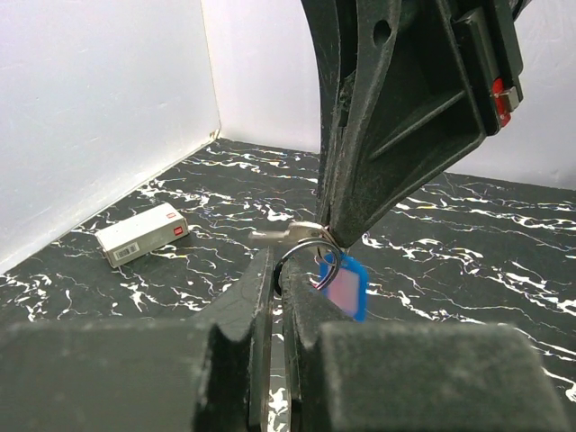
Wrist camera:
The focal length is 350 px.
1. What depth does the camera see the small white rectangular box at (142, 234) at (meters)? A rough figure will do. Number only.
0.48
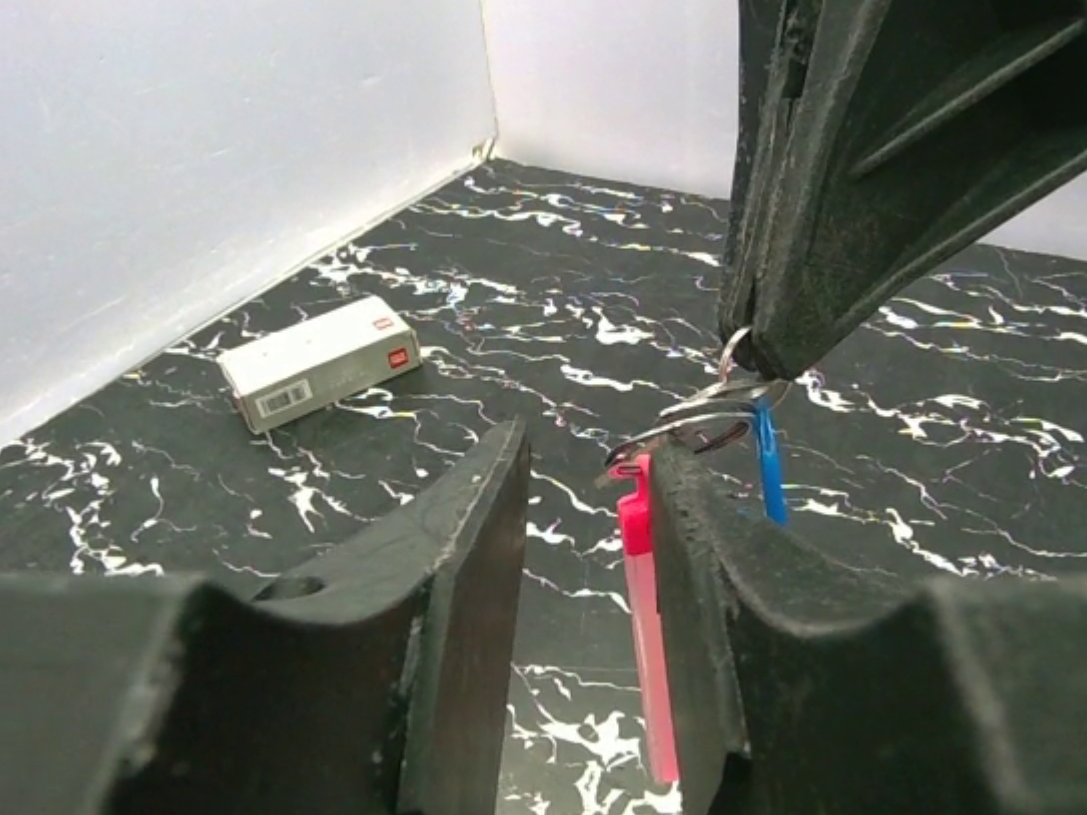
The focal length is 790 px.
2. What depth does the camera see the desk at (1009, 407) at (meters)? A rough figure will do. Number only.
0.46
